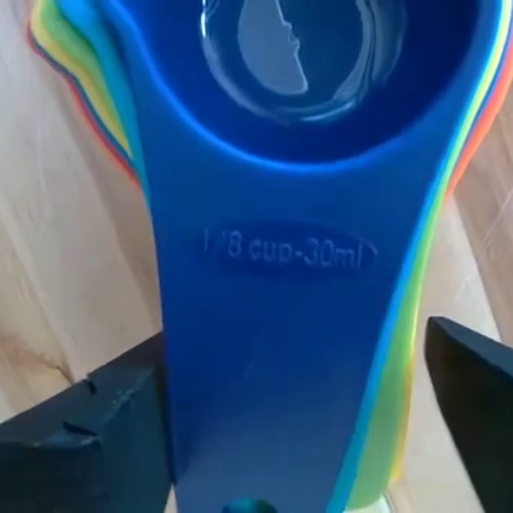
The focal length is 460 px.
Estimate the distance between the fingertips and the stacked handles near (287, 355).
32 mm

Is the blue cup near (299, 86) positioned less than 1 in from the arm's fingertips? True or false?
false

